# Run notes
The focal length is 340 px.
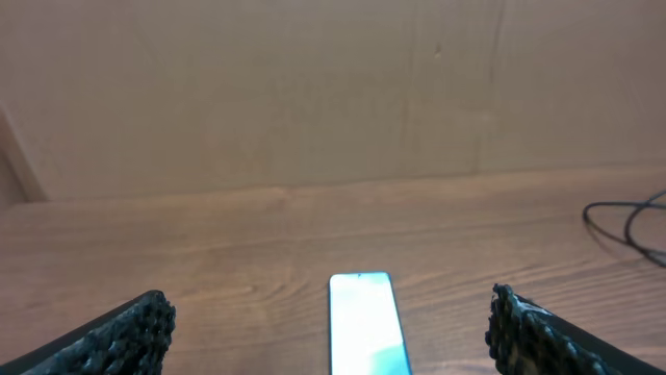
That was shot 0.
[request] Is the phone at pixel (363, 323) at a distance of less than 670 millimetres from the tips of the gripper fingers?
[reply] yes
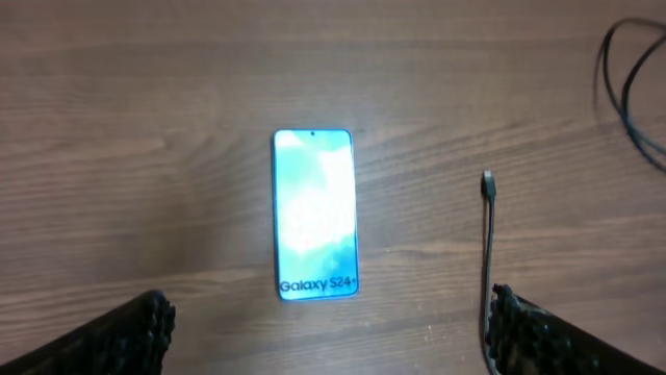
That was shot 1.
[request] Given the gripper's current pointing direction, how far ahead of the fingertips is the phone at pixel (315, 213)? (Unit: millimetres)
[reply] The phone at pixel (315, 213) is 203 millimetres ahead.
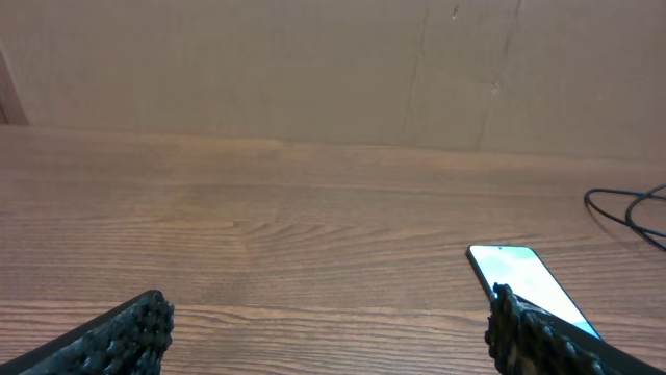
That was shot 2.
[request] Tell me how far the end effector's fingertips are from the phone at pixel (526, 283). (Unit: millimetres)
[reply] The phone at pixel (526, 283) is 311 millimetres away.
